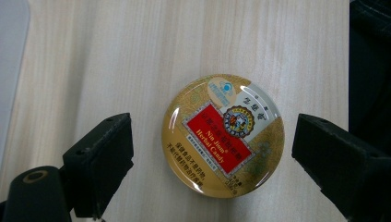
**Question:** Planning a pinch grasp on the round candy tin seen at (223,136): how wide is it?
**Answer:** 2.7 inches

